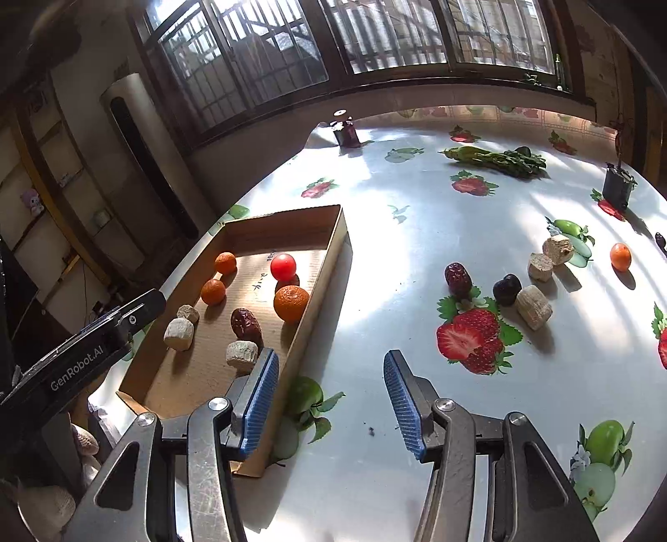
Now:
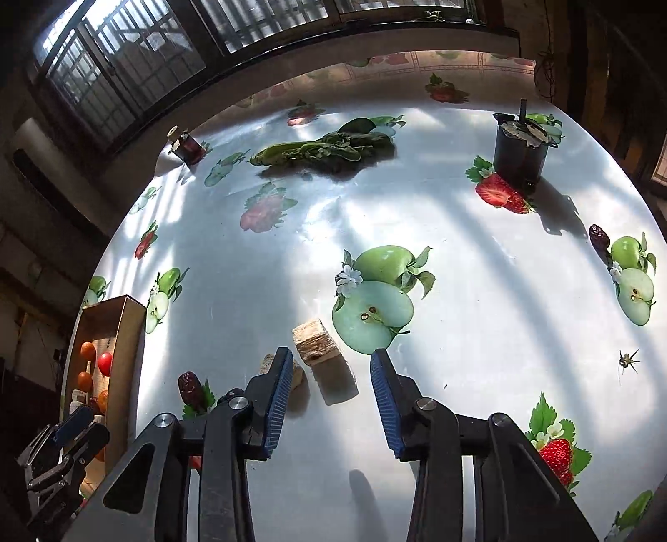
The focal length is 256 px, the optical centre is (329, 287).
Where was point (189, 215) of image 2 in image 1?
[381, 176]
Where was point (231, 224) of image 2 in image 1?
[444, 187]
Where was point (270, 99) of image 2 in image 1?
[430, 117]
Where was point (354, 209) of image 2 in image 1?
[540, 198]
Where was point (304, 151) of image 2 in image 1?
[492, 157]
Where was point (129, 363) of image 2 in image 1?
[331, 267]
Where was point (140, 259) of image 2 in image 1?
[315, 198]
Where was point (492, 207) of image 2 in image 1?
[608, 215]
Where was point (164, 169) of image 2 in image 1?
[316, 145]
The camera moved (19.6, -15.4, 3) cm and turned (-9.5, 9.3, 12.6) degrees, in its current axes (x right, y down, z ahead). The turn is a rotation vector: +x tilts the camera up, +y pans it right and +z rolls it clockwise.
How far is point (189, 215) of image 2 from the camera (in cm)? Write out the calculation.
In image 1: (381, 176)
Lens distortion: too large to triangulate
Estimated depth: about 34.7 cm
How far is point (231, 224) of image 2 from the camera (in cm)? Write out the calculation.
In image 1: (444, 187)
Lens distortion: too large to triangulate
Estimated depth: about 29.2 cm
